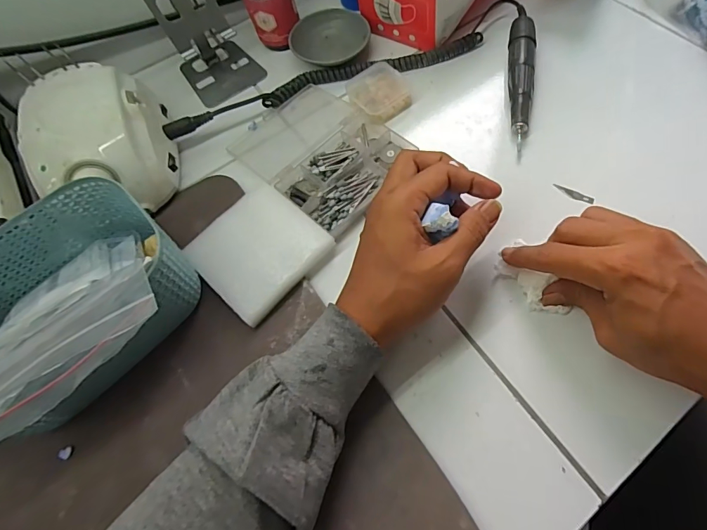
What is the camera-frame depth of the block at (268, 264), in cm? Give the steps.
Opposite edges: (215, 292), (300, 208)
Physical span parallel to the image plane ≈ 10.1 cm
Span in pixels = √((300 - 215)² + (292 - 208)²) = 120 px
Focal length ≈ 430 px
Depth = focal length × physical span / span in pixels = 430 × 10.1 / 120 = 36.2 cm
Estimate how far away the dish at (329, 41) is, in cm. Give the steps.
Opposite edges: (289, 37), (370, 37)
Physical span parallel to the image plane ≈ 9.2 cm
Span in pixels = 370 - 289 = 81 px
Depth = focal length × physical span / span in pixels = 430 × 9.2 / 81 = 48.8 cm
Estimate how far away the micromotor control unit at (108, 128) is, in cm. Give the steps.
Opposite edges: (17, 148), (178, 149)
Physical span parallel to the image plane ≈ 14.7 cm
Span in pixels = √((178 - 17)² + (149 - 148)²) = 161 px
Depth = focal length × physical span / span in pixels = 430 × 14.7 / 161 = 39.3 cm
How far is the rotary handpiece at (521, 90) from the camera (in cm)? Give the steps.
Opposite edges: (519, 4), (518, 158)
Physical span parallel to the image plane ≈ 16.0 cm
Span in pixels = √((519 - 518)² + (158 - 4)²) = 154 px
Depth = focal length × physical span / span in pixels = 430 × 16.0 / 154 = 44.7 cm
